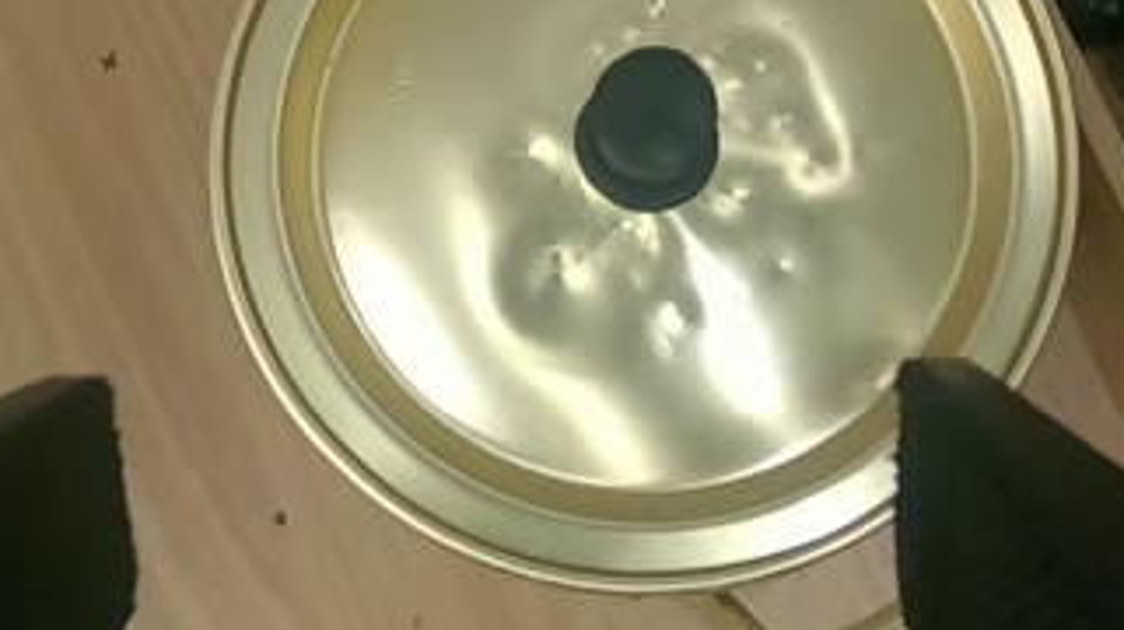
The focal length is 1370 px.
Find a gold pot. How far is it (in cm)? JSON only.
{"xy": [646, 117], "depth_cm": 24.4}
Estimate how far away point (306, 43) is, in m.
0.272
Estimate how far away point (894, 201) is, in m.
0.271
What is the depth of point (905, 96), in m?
0.277
